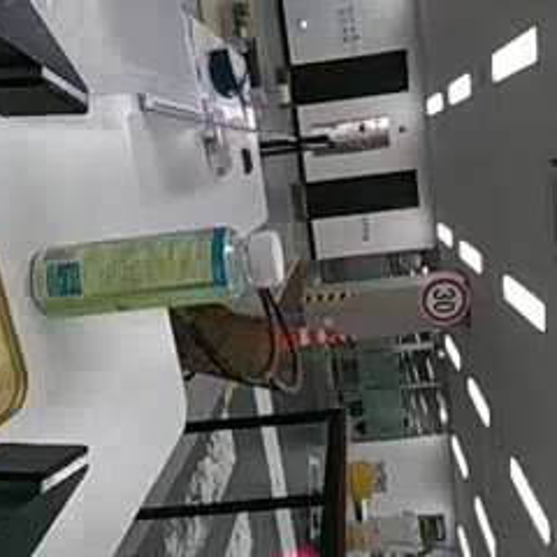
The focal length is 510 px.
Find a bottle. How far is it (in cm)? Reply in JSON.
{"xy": [193, 268], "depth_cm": 36.6}
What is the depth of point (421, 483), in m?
10.681
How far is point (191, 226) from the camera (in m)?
1.084
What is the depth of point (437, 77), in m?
8.622
